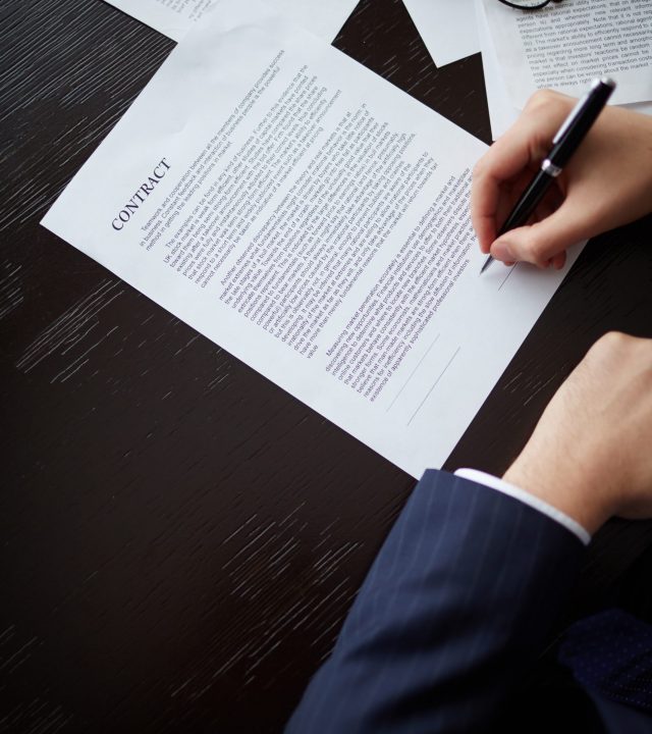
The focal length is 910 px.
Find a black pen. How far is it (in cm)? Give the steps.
Location: (559, 154)
Endpoints: (480, 272), (608, 79)
Size in pixels = sqrt((608 - 480)^2 + (272 - 79)^2) = 232 px
True size ≈ 13.2 cm
Depth = focal length * true size / size in pixels = 910 * 13.2 / 232 = 51.8 cm
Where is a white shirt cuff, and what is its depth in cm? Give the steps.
Location: (526, 501)
Endpoints: (457, 469), (590, 535)
Size in pixels = sqrt((590 - 457)^2 + (535 - 469)^2) = 148 px
True size ≈ 8.4 cm
Depth = focal length * true size / size in pixels = 910 * 8.4 / 148 = 51.6 cm
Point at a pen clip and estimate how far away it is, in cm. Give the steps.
Location: (569, 119)
Endpoints: (552, 144), (587, 94)
Size in pixels = sqrt((587 - 552)^2 + (144 - 94)^2) = 61 px
True size ≈ 3.4 cm
Depth = focal length * true size / size in pixels = 910 * 3.4 / 61 = 50.7 cm
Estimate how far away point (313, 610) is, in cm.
55.8
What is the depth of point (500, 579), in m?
0.504
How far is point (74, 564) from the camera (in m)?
0.564
